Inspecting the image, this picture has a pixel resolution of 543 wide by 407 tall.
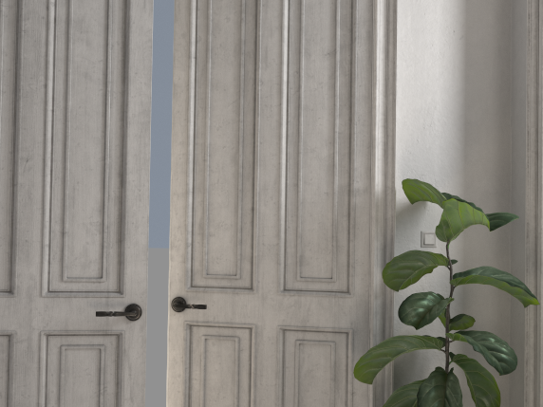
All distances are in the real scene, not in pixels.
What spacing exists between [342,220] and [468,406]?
111 centimetres

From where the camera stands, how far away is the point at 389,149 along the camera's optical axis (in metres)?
4.10

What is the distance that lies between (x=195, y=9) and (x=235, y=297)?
1.50 metres

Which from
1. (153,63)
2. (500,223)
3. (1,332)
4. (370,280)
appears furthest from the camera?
(153,63)

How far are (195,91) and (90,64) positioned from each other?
0.63 metres

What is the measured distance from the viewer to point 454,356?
3.77 meters

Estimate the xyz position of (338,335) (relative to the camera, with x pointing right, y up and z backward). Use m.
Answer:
(0.33, -0.65, -4.16)

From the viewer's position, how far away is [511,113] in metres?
4.24

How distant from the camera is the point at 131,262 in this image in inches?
155

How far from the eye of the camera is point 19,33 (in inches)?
152

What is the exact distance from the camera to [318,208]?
13.8 ft

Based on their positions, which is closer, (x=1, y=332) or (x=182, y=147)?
(x=1, y=332)

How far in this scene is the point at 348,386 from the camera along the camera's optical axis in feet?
13.5

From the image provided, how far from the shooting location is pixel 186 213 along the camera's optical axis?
170 inches

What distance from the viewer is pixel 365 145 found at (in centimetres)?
413

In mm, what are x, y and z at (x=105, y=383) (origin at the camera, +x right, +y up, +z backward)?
(-771, -839, -3916)

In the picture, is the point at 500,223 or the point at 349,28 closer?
the point at 500,223

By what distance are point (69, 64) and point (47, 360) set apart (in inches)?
54.1

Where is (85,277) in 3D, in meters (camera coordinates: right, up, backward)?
(-0.86, -0.34, -3.91)

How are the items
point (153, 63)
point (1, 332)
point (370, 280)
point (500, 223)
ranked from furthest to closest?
point (153, 63), point (370, 280), point (1, 332), point (500, 223)

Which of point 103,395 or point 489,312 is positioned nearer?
point 103,395

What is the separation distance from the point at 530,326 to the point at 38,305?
7.47ft

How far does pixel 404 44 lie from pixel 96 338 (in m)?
2.05
